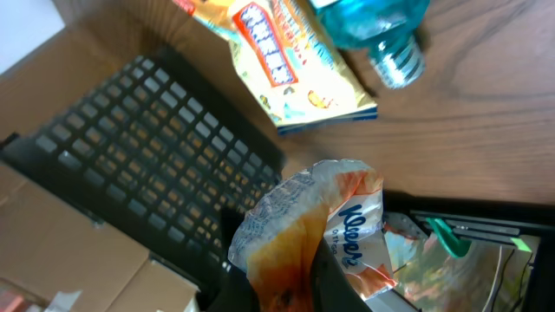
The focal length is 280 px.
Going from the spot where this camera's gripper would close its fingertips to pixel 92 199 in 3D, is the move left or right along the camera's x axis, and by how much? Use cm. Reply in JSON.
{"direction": "left", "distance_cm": 24.3}

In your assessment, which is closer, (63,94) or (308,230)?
(308,230)

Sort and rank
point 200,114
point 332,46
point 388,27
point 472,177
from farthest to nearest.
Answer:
point 200,114, point 472,177, point 332,46, point 388,27

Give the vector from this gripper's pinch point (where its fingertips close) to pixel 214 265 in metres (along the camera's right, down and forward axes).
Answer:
(-0.096, 0.142, 0.353)

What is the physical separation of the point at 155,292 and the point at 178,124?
0.559 meters

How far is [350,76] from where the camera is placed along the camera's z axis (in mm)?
260

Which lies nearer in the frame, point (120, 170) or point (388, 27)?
point (388, 27)

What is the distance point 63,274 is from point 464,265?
1.769 m

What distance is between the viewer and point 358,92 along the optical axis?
0.264m

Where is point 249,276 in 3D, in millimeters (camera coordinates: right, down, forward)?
(-6, 29, 67)

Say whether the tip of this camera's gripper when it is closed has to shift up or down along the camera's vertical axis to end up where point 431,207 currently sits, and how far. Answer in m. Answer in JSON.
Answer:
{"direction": "down", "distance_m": 0.035}

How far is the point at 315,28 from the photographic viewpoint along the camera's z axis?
0.226m

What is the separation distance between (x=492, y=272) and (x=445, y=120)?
1.644m

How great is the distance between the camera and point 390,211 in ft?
1.400

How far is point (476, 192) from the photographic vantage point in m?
0.308

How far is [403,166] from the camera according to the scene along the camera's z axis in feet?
1.148

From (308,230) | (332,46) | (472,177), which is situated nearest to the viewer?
(308,230)

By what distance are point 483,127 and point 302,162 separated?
0.329 meters

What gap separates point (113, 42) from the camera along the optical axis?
0.634 m

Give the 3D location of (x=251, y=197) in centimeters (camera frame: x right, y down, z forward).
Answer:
(-4.3, 7.6, 50.7)

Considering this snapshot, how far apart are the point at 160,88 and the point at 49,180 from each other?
0.641 ft

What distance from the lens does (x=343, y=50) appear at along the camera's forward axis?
258 mm

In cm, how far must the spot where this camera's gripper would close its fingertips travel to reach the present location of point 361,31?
15.6

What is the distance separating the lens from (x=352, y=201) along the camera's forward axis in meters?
0.096

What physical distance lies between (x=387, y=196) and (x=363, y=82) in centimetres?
23.6

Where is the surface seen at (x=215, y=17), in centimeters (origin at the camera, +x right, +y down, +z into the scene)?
(-5.4, -12.6, 25.6)

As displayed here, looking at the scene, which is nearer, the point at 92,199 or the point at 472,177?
the point at 472,177
